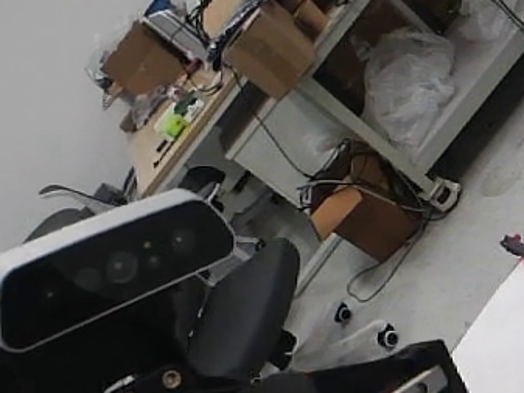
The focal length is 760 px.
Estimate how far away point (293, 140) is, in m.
2.919
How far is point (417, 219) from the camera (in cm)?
266.0
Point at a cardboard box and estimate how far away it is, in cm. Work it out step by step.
Location: (269, 53)
Endpoints: (244, 28), (303, 73)
Apparent size = sqrt((303 - 244)**2 + (73 - 28)**2) = 74 px
Physical size ~ 21.6 cm
Distance = focal length * physical size / apparent size = 760 * 21.6 / 74 = 221.8 cm
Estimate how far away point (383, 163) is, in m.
2.706
